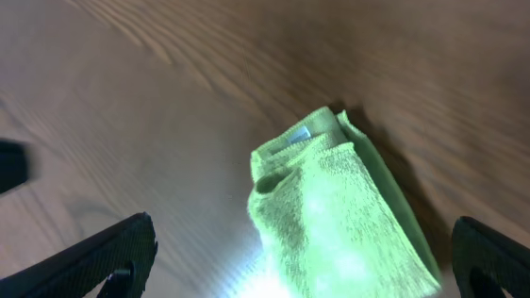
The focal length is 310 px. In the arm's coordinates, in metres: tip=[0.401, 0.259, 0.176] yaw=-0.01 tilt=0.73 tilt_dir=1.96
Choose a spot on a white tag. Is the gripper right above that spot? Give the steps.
White tag: at (300, 134)
Going straight down, the gripper lands at: (361, 218)
Error right in the picture: about -0.055 m
Error up in the picture: about 0.069 m
Picture right, in the arm's axes = (cos(yaw), sin(yaw)) = (cos(-0.01), sin(-0.01)) = (1.000, -0.010)
Picture up, in the arm's axes = (-sin(yaw), cos(yaw)) = (0.010, 1.000)
Move = error right * picture right + error up * picture up = -0.055 * (1.000, -0.010) + 0.069 * (0.010, 1.000) = (-0.054, 0.070) m
Goal = tip + move = (0.401, 0.259) + (-0.054, 0.070) = (0.347, 0.329) m
Length of the move = sqrt((-0.054)^2 + 0.070^2) = 0.088 m
Lined up (within 0.02 m)? 0.088 >= 0.02, so no
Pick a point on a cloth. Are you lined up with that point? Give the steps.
Cloth: at (344, 242)
Going straight down, the gripper lands at: (361, 218)
Error right in the picture: about -0.014 m
Error up in the picture: about -0.017 m
Picture right, in the arm's axes = (cos(yaw), sin(yaw)) = (cos(-0.01), sin(-0.01)) = (1.000, -0.010)
Picture up, in the arm's axes = (-sin(yaw), cos(yaw)) = (0.010, 1.000)
Move = error right * picture right + error up * picture up = -0.014 * (1.000, -0.010) + (-0.017) * (0.010, 1.000) = (-0.014, -0.017) m
Goal = tip + move = (0.401, 0.259) + (-0.014, -0.017) = (0.387, 0.242) m
Length of the move = sqrt((-0.014)^2 + (-0.017)^2) = 0.022 m
Lined up (within 0.02 m)? 0.022 >= 0.02, so no
